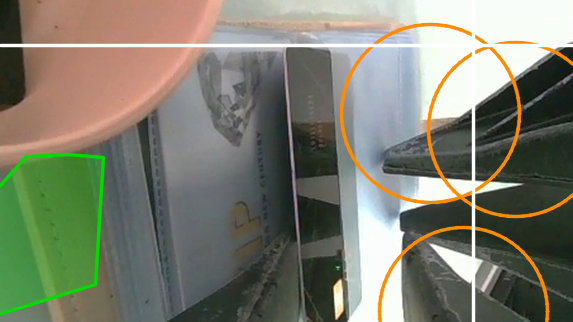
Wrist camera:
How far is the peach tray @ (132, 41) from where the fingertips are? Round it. Estimated at 8 cm.
